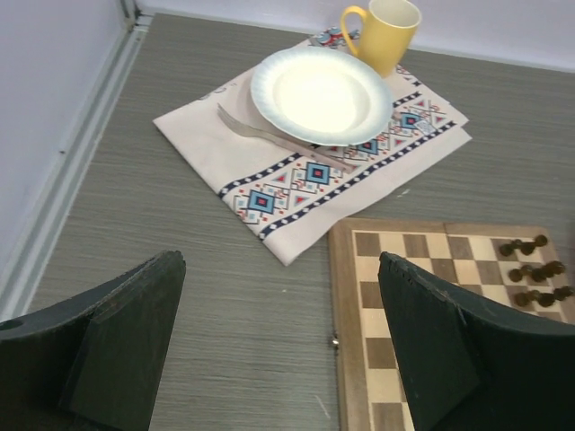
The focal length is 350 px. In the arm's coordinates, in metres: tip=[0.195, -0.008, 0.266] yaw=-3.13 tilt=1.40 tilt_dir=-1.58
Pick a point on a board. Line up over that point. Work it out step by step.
Board: at (458, 251)
Spot straight below the gripper: (258, 356)
Offset right in the picture ≈ 0.236 m
Offset up in the picture ≈ 0.115 m
Picture right, in the arm's axes = (cos(yaw), sin(yaw)) = (cos(-3.13), sin(-3.13)) = (-1.000, -0.012)
Picture up, in the arm's axes = (-sin(yaw), cos(yaw)) = (0.012, -1.000)
Move = offset right * picture right + offset up * picture up = 0.236 * (-1.000, -0.012) + 0.115 * (0.012, -1.000) = (-0.235, -0.118) m
Target = tip + move = (0.195, -0.008) + (-0.235, -0.118) = (-0.040, -0.126) m
Distance to move = sqrt((-0.235)^2 + (-0.118)^2) = 0.263 m
Lined up already (within 0.02 m)? 0.263 >= 0.02, so no
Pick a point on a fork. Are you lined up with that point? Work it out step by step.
Fork: at (234, 125)
Spot straight below the gripper: (258, 356)
Offset right in the picture ≈ -0.043 m
Offset up in the picture ≈ 0.303 m
Picture right, in the arm's axes = (cos(yaw), sin(yaw)) = (cos(-3.13), sin(-3.13)) = (-1.000, -0.012)
Picture up, in the arm's axes = (-sin(yaw), cos(yaw)) = (0.012, -1.000)
Move = offset right * picture right + offset up * picture up = -0.043 * (-1.000, -0.012) + 0.303 * (0.012, -1.000) = (0.047, -0.302) m
Target = tip + move = (0.195, -0.008) + (0.047, -0.302) = (0.242, -0.310) m
Distance to move = sqrt(0.047^2 + (-0.302)^2) = 0.306 m
Lined up (within 0.02 m)? 0.306 >= 0.02, so no
